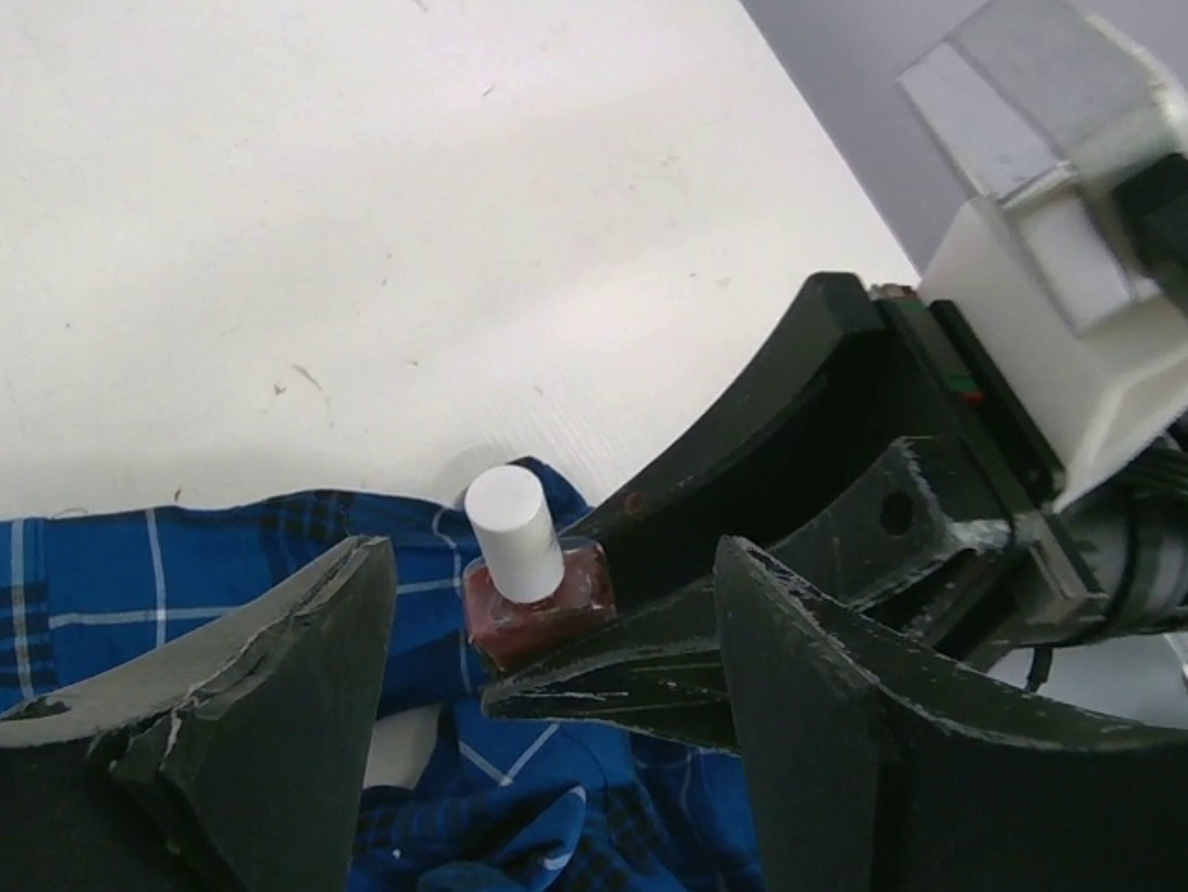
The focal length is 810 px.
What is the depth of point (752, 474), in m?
0.187
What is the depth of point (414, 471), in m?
0.411
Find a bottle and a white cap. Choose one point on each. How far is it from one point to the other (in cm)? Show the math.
Bottle: pixel (536, 586), depth ≈ 17.6 cm
White cap: pixel (508, 512), depth ≈ 15.8 cm
Gap across the image ≈ 1.8 cm
Depth gap = 17.6 - 15.8 = 1.8 cm
Total distance = √(gap across the image² + depth gap²) = √(1.8² + 1.8²) = 2.5 cm
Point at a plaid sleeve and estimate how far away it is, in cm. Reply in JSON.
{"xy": [8, 607], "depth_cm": 27.3}
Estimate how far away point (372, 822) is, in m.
0.287
